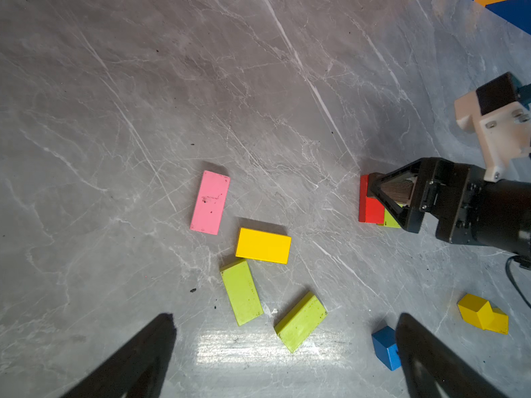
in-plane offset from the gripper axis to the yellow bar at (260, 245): left 25 mm, down 71 mm
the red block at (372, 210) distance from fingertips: 240 mm
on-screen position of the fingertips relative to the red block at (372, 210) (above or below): below
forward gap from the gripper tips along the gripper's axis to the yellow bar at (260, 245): 144 mm
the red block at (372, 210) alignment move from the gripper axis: right 120 mm, down 61 mm
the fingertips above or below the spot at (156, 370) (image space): above
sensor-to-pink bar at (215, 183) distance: 242 mm
